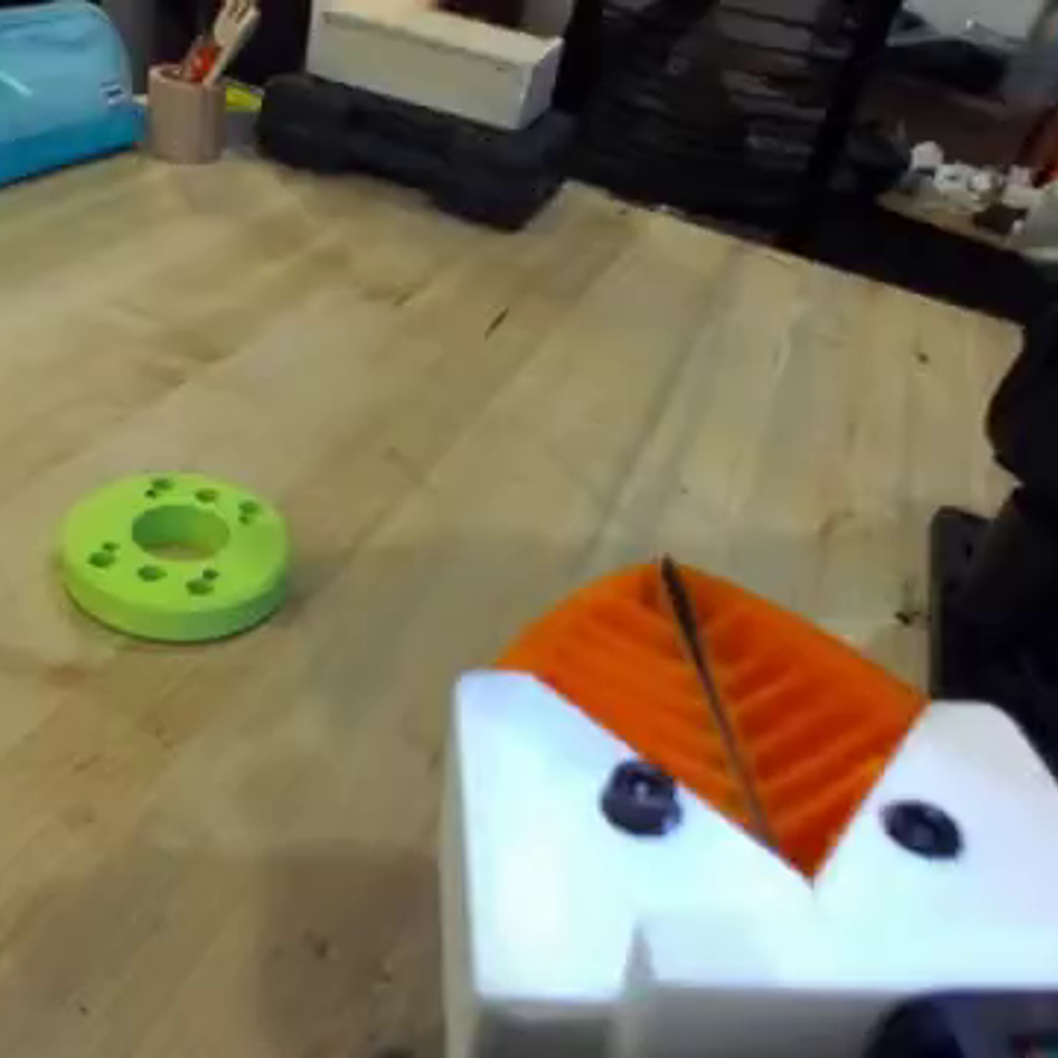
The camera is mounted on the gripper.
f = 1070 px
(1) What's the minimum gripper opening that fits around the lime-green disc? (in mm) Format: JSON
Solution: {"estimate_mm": 84}
